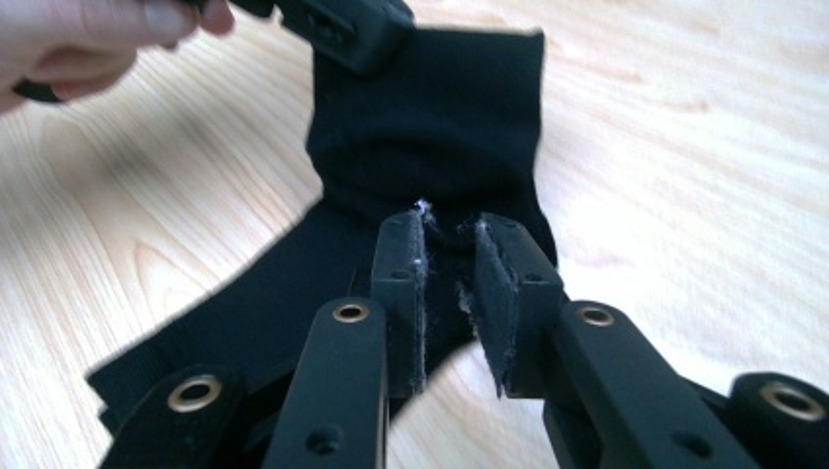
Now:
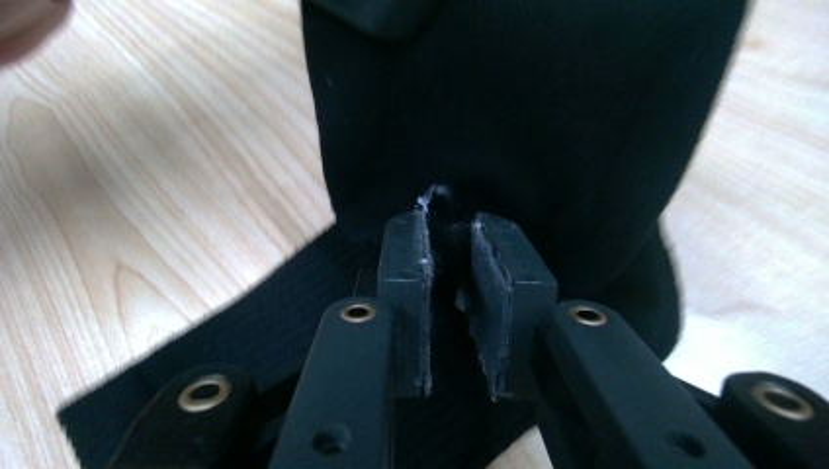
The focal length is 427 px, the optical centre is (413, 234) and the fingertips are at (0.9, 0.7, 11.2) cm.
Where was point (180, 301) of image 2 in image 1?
[190, 269]
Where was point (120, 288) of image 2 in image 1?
[139, 260]
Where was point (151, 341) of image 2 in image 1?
[166, 299]
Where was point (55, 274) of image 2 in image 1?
[84, 251]
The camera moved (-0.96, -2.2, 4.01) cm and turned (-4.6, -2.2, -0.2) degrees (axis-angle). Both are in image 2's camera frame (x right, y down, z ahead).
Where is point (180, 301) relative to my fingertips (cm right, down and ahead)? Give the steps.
Same point in image 1: (190, 269)
Lens distortion: small
With the camera's turn undone = (190, 269) rotated by (4.6, 2.2, 0.2) degrees = (211, 234)
Shift in y = 234 - 301 = -67 px
Pixels from centre = 234 - 234 = 0 px
Depth = (focal length * move down - pixels from centre * move ahead) / shift = (427 * (-2.2) - 0 * 4.01) / (-67) = (-939.4 - 0) / (-67) = -939.4 / (-67) = 14.0 cm
Right of the camera = (x - centre x) * depth / focal length = (180 - 413) * 14.0 / 427 = -7.6 cm
Down from the camera = (y - centre y) * depth / focal length = (301 - 234) * 14.0 / 427 = 2.2 cm
Offset = (right, down, depth) - fingertips = (-7.6, 2.2, 14.0) - (0.9, 0.7, 11.2) = (-8.5, 1.5, 2.8) cm
Between the fingers? no
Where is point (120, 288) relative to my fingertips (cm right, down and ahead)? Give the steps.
Same point in image 1: (139, 260)
Lens distortion: small
With the camera's turn undone = (139, 260) rotated by (4.6, 2.2, 0.2) degrees = (162, 225)
Shift in y = 225 - 288 = -63 px
Pixels from centre = 225 - 234 = -9 px
Depth = (focal length * move down - pixels from centre * move ahead) / shift = (427 * (-2.2) - (-9) * 4.01) / (-63) = (-939.4 - (-36.09)) / (-63) = -903.31 / (-63) = 14.3 cm
Right of the camera = (x - centre x) * depth / focal length = (120 - 413) * 14.3 / 427 = -9.8 cm
Down from the camera = (y - centre y) * depth / focal length = (288 - 234) * 14.3 / 427 = 1.8 cm
Offset = (right, down, depth) - fingertips = (-9.8, 1.8, 14.3) - (0.9, 0.7, 11.2) = (-10.7, 1.1, 3.1) cm
Between the fingers? no
